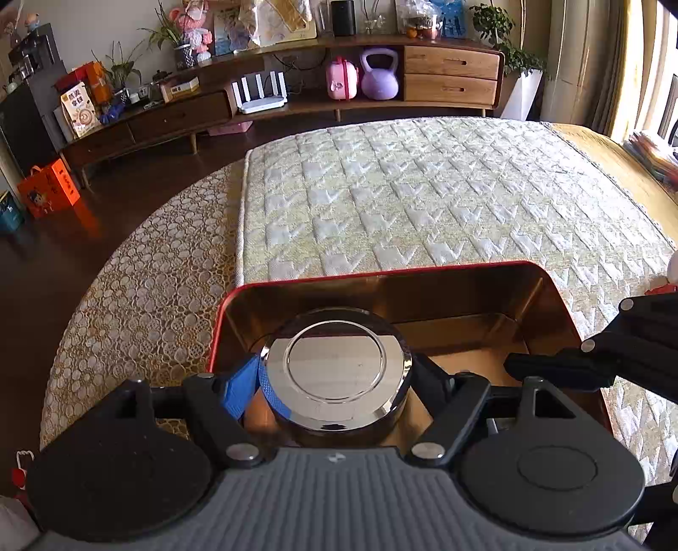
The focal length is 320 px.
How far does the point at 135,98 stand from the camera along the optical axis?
1.31 metres

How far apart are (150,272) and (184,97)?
142.0cm

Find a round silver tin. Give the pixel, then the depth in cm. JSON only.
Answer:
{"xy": [334, 373], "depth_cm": 13.6}

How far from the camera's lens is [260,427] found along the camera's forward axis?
0.17 meters

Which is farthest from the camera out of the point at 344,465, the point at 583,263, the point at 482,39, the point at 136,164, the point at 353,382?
the point at 136,164

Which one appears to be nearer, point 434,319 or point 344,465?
point 344,465

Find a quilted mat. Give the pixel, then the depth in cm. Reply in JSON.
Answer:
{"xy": [423, 190], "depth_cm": 31.0}

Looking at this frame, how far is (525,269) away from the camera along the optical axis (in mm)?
159

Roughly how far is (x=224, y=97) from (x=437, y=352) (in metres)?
1.54

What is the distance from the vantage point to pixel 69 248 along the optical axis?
1154 mm

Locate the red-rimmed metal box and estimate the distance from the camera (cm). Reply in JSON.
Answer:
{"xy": [382, 275], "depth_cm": 16.2}

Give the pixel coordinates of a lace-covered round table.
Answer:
(140, 296)

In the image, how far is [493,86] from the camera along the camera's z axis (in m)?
1.24

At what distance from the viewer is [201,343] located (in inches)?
8.69

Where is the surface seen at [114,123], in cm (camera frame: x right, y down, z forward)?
(-118.5, -85.3, 123.5)

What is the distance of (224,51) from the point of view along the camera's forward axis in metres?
1.28

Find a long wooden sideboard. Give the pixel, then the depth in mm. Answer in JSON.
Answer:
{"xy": [297, 98], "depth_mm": 1454}

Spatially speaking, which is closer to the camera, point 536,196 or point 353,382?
point 353,382

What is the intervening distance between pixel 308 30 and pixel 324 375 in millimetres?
1712

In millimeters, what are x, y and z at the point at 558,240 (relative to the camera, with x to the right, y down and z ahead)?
(218, -41, 253)

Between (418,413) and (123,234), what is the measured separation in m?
1.40

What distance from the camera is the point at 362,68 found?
1263 millimetres
